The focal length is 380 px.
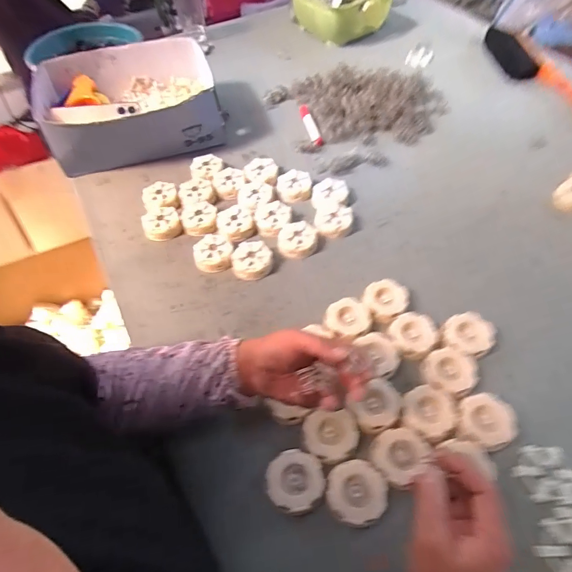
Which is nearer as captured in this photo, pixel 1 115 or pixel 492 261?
pixel 492 261

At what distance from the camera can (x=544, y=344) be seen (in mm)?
539

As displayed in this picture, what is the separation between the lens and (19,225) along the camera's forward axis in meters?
1.014

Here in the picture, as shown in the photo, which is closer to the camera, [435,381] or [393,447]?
[393,447]

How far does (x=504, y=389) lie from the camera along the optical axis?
0.486 metres

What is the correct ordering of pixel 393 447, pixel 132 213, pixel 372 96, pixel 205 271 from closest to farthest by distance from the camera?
1. pixel 393 447
2. pixel 205 271
3. pixel 132 213
4. pixel 372 96

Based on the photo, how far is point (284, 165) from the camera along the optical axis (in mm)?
766

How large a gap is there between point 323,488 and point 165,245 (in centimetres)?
44.7

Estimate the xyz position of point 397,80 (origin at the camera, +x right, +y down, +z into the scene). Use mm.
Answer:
(243, -449, 830)

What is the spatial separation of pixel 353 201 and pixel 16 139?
1583mm

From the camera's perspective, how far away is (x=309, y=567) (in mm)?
382

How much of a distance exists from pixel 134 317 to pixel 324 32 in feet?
3.188

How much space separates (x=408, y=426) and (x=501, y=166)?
53.6 centimetres

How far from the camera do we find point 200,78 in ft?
2.762

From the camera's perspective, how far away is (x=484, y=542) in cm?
30.8

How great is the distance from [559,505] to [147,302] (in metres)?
0.574

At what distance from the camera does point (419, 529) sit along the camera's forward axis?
31.6 centimetres

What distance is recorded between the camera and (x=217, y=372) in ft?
1.388

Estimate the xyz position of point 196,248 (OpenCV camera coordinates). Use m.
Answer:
(-0.142, -0.060, 0.608)

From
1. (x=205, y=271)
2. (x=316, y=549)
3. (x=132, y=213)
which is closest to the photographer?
(x=316, y=549)

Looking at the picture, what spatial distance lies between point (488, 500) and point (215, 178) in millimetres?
623

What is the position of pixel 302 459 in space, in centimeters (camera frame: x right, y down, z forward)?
(1.8, 19.4, 42.5)

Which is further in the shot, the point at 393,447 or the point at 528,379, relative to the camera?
the point at 528,379
